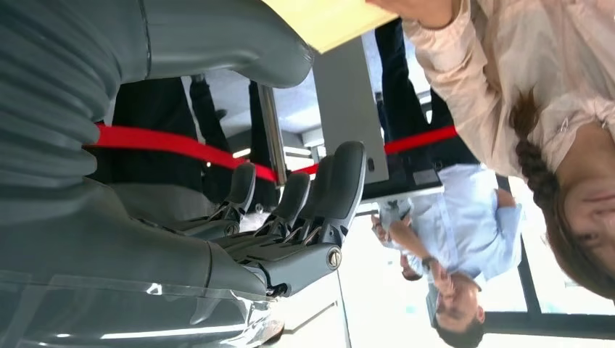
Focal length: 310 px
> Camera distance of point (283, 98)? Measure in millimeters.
2591 mm
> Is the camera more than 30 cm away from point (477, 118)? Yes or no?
yes
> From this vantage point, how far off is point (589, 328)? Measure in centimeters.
248.9 cm
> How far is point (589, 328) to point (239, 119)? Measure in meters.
3.374 m
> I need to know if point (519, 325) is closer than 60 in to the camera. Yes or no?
no
